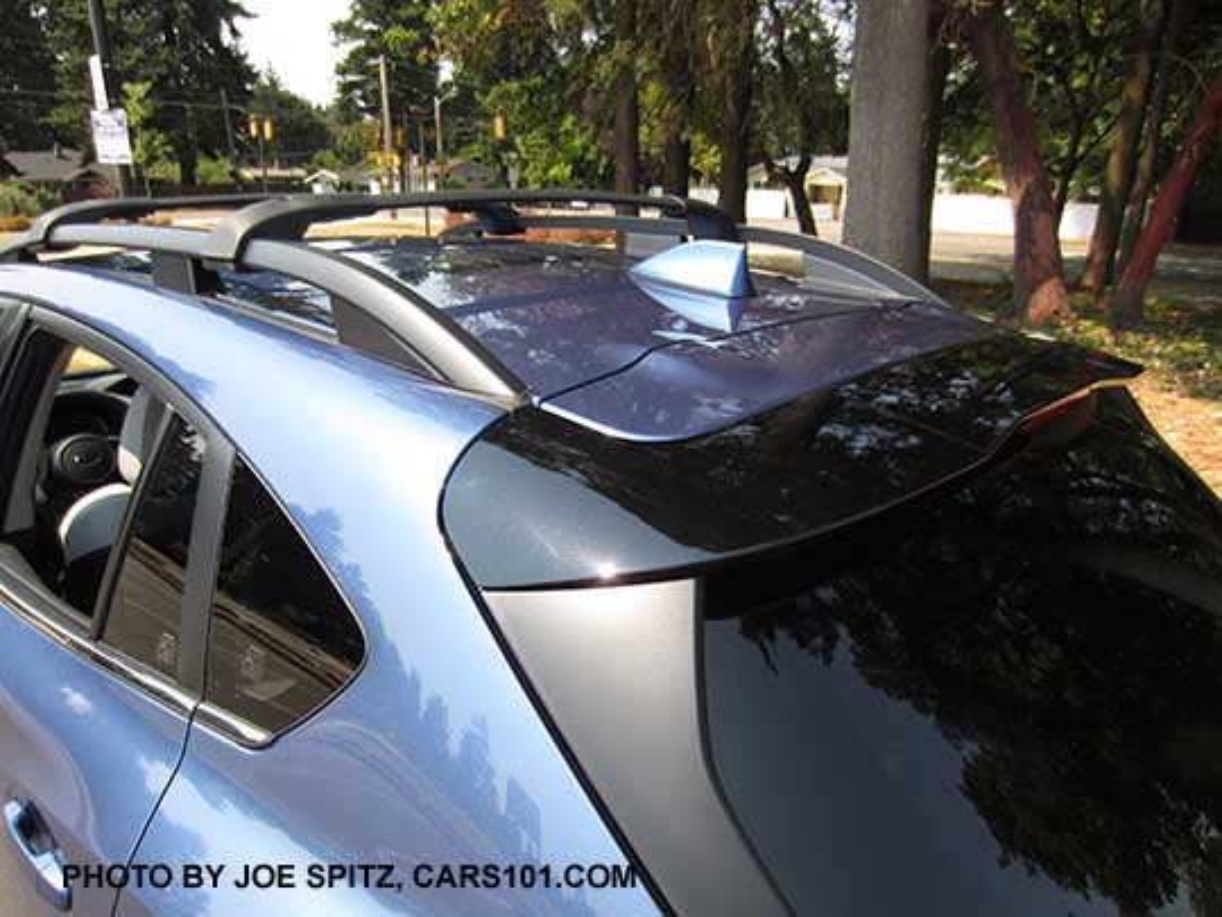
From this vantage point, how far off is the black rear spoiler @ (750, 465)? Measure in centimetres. 175.1 cm
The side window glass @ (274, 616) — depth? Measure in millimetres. 1852 mm
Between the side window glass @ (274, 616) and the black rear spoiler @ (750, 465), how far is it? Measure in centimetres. 68.7 cm
